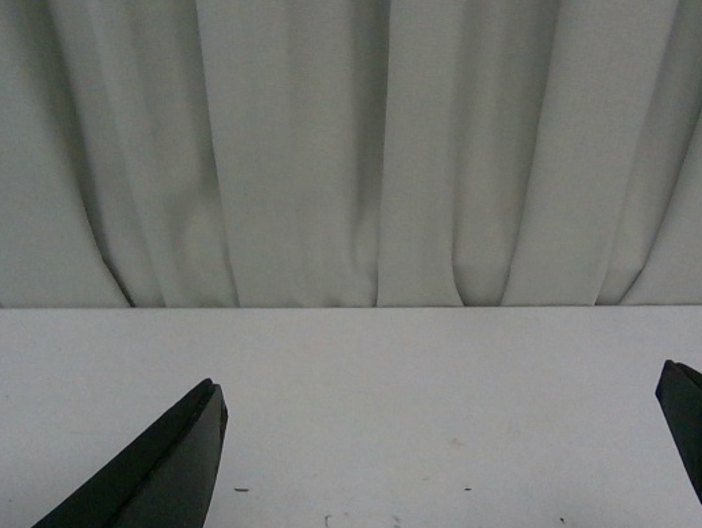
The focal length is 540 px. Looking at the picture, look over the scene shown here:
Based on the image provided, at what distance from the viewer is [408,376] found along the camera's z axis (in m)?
0.477

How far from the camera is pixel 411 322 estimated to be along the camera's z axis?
54.5 cm

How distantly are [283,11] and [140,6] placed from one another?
0.354 feet

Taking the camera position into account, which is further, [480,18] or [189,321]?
[189,321]

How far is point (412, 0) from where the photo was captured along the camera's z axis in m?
0.366

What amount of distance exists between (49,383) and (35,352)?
0.175 ft

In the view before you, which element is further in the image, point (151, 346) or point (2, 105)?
point (151, 346)

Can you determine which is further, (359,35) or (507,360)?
(507,360)

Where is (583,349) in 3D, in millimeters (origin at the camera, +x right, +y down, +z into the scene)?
(219, 81, 499)

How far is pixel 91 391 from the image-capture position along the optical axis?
0.476 metres

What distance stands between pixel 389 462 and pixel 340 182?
0.233 meters

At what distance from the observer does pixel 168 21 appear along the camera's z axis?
16.20 inches

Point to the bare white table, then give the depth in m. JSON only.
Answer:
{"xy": [428, 379], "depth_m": 0.473}

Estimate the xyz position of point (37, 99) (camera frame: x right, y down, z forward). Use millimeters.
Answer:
(-252, -132, 442)

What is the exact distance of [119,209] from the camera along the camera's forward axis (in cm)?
51.5

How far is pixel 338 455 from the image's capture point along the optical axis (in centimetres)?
40.6

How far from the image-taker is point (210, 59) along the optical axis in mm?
407

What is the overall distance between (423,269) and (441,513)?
0.231 meters
